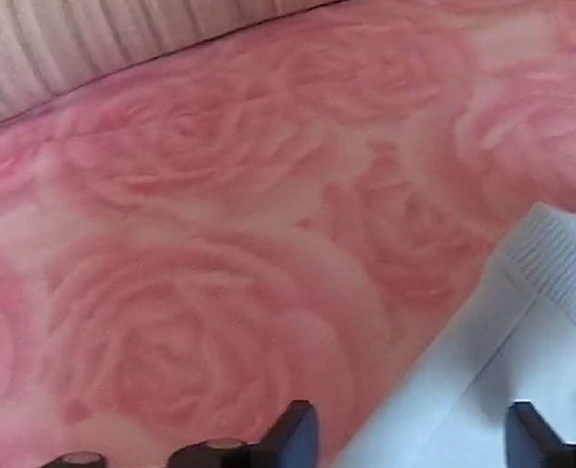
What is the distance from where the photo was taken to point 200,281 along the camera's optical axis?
25.4cm

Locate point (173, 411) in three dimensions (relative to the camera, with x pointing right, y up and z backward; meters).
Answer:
(-0.041, -0.060, -0.218)

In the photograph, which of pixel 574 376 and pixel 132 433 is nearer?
pixel 574 376

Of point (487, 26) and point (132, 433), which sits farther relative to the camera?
point (487, 26)

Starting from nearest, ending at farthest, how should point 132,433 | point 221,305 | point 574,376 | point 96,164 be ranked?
point 574,376 → point 132,433 → point 221,305 → point 96,164

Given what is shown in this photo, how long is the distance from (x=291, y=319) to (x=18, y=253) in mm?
139

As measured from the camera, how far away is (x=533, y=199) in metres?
0.252

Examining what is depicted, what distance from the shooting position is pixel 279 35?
363 mm

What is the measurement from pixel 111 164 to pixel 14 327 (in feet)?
0.311

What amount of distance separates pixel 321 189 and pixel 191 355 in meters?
0.090

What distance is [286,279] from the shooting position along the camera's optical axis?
0.247m

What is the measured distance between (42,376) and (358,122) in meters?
0.177

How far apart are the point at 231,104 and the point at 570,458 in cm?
26.3

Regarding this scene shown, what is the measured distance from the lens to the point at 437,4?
0.363 meters

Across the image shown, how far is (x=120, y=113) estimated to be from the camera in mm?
339

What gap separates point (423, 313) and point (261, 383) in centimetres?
6.1

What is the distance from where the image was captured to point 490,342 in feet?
0.577

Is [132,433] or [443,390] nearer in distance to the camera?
[443,390]

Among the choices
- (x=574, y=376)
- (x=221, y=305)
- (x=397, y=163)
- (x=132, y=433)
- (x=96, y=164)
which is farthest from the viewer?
(x=96, y=164)

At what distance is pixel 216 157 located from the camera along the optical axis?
0.301 meters

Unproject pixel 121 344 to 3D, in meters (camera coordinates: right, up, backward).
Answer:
(-0.064, -0.041, -0.241)

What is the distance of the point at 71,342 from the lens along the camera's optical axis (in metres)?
0.246

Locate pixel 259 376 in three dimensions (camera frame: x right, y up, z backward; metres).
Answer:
(-0.010, -0.048, -0.220)
